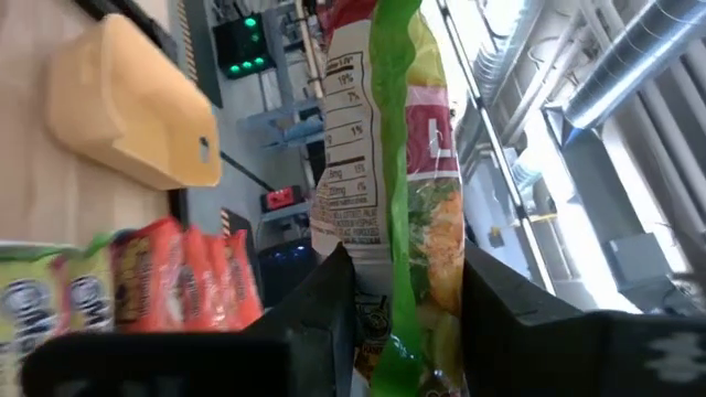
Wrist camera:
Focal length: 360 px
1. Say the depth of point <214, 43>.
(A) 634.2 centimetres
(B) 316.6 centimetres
B
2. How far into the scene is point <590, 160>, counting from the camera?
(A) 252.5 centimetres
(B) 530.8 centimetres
A
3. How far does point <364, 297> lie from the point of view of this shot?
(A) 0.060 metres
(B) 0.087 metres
B
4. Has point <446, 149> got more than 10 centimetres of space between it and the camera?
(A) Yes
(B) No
B
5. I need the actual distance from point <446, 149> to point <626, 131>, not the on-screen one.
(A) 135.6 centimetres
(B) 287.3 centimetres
B
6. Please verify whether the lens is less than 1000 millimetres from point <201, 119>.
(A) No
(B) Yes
B
